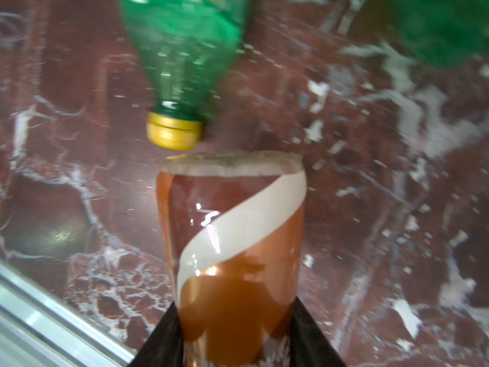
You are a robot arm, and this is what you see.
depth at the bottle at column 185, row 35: 91 millimeters.
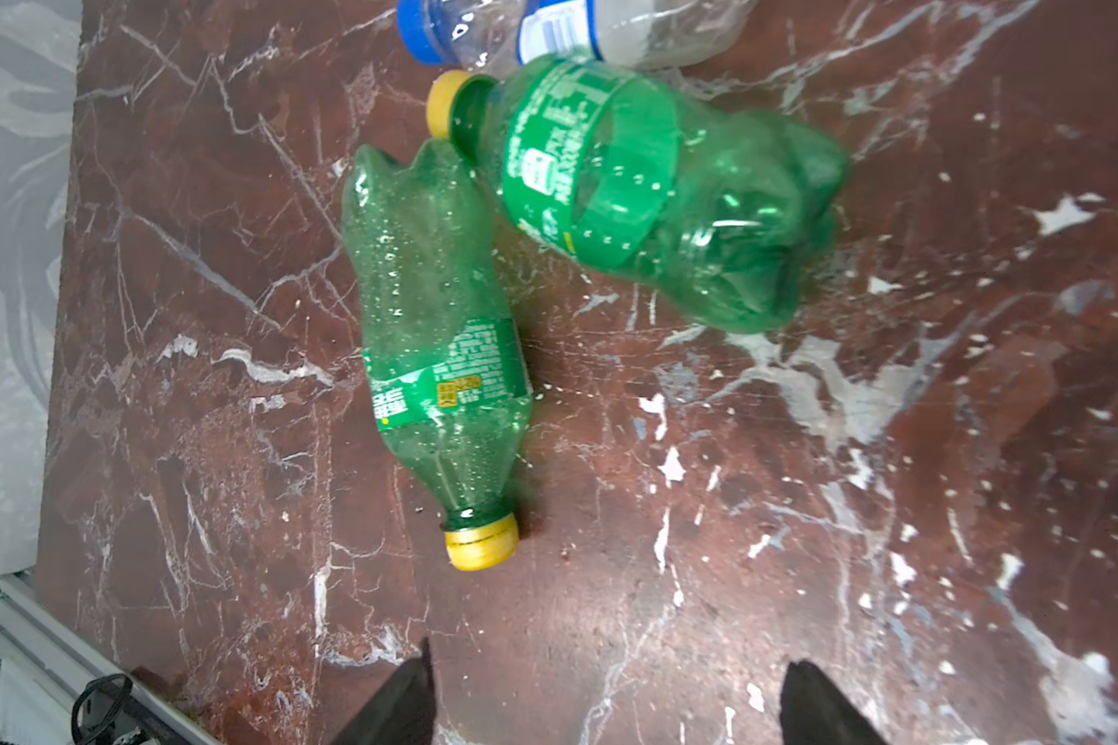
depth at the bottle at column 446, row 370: 193 millimeters.
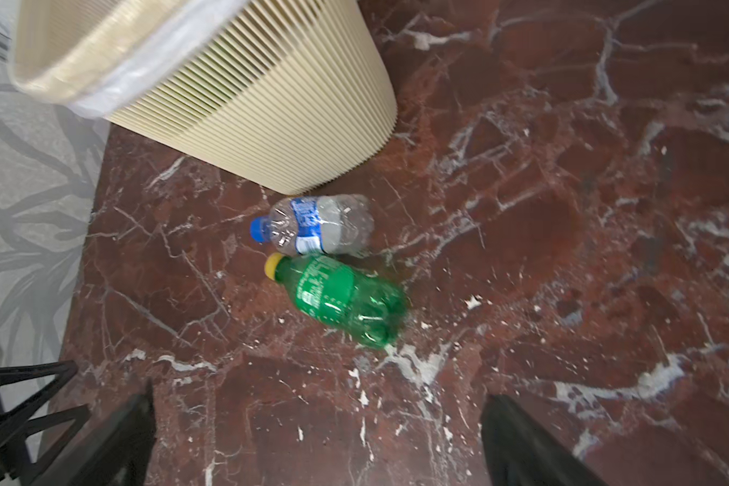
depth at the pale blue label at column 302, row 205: 409 millimeters.
